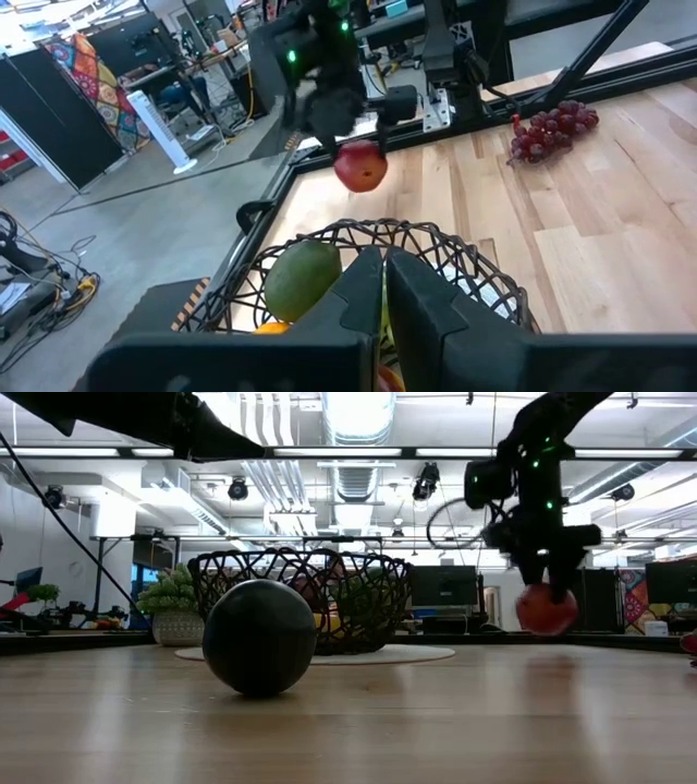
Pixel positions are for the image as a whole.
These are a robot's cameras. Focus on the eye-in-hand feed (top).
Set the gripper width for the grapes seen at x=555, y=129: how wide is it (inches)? 2 inches
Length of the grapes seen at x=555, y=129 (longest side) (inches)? 5 inches
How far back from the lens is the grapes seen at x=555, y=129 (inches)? 20 inches
